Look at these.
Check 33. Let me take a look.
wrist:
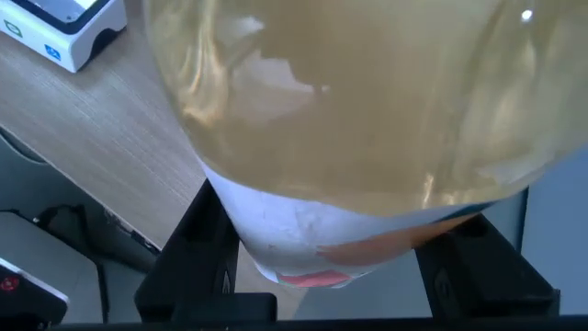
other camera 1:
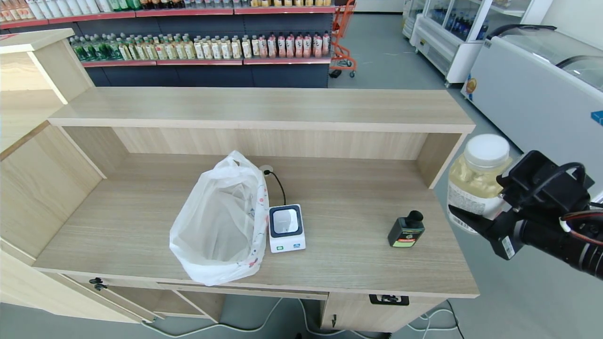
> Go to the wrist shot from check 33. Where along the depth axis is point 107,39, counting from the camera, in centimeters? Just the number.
39.4
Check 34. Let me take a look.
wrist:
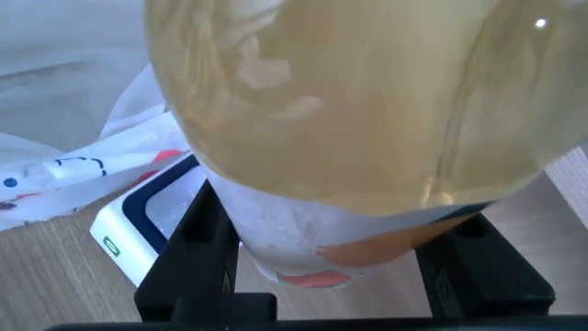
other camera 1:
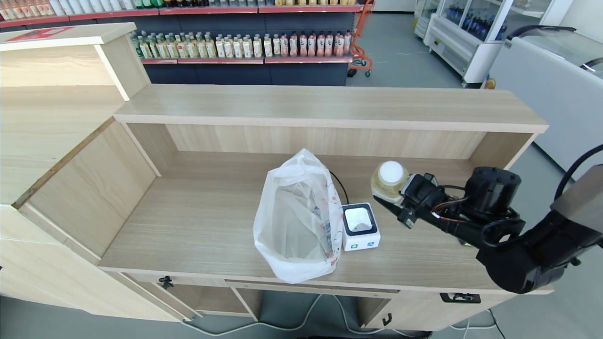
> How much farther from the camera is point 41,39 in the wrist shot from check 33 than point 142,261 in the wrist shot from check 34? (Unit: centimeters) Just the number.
13.0
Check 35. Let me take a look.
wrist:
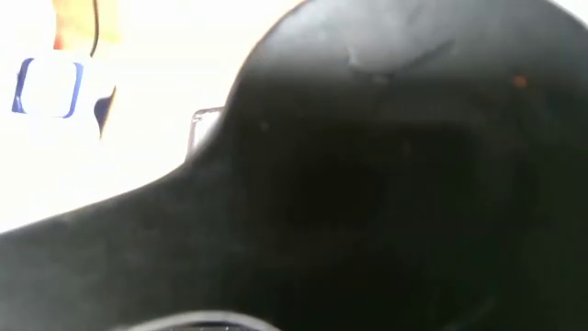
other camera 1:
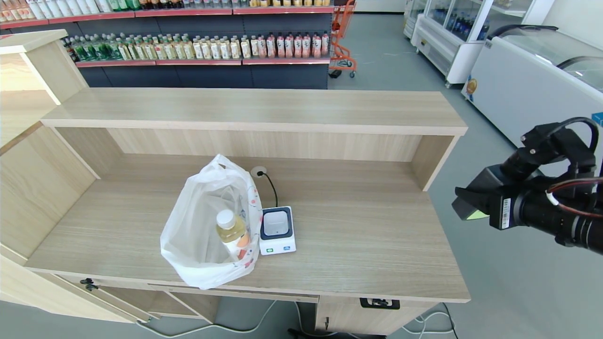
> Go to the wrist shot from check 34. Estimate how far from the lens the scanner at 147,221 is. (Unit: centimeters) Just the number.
21.0
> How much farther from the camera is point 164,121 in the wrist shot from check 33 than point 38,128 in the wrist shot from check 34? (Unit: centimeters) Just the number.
16.2
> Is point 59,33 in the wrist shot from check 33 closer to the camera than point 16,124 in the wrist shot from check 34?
no
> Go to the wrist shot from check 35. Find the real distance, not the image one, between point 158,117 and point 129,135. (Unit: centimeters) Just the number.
4.7
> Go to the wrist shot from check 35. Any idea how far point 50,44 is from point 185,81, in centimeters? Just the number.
21.6
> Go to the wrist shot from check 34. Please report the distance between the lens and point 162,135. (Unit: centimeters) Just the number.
23.8
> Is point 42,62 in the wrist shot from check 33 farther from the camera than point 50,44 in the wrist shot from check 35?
no
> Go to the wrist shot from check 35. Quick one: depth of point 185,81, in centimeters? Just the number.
44.7
